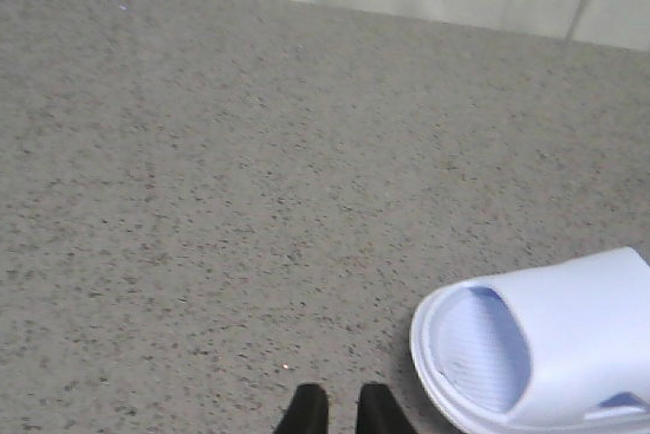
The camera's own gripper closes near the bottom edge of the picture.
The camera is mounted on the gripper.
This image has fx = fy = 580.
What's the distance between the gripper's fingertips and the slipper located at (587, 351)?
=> 0.184 meters
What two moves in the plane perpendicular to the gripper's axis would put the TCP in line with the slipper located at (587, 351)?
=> right 0.111 meters; down 0.059 meters
